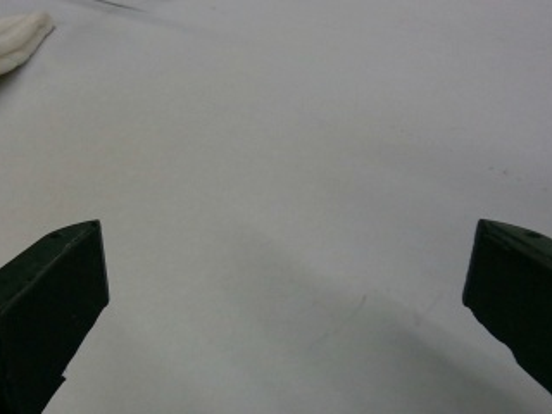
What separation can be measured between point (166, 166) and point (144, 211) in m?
0.030

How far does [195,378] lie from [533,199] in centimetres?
14.2

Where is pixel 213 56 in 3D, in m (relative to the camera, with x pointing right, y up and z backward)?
(-0.044, 0.106, -0.259)

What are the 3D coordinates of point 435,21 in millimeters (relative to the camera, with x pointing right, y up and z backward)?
(96, 112, -232)

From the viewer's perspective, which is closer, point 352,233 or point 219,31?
point 352,233

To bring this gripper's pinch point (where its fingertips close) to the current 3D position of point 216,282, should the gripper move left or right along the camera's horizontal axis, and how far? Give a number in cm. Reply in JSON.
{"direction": "left", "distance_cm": 2.5}

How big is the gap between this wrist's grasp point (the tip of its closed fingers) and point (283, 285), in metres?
0.040

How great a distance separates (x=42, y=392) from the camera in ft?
0.205

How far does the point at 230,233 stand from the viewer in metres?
0.164

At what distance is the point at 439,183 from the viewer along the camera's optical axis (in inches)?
6.32

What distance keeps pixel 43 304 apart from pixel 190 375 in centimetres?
7.9

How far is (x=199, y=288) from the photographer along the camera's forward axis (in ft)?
0.493

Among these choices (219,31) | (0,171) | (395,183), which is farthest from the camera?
(219,31)

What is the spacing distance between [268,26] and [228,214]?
166 mm

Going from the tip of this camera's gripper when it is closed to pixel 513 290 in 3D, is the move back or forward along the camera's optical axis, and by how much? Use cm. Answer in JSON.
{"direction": "back", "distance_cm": 3.2}

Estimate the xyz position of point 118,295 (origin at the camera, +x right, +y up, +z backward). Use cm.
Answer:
(-6.7, -3.8, -15.5)

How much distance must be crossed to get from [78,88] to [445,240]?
265mm

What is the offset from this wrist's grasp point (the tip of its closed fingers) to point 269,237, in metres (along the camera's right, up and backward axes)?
(-0.003, -0.006, -0.047)

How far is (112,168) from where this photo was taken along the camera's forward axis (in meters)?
0.206

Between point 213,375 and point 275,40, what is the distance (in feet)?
0.705

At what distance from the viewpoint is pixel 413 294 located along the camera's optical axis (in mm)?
135

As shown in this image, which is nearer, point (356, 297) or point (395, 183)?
point (356, 297)

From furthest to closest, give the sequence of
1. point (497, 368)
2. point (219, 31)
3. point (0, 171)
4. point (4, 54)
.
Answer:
point (4, 54), point (219, 31), point (0, 171), point (497, 368)

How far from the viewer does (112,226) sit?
17.9cm

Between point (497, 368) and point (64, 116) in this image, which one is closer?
point (497, 368)

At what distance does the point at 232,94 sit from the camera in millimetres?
227

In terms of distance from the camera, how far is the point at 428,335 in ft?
0.411
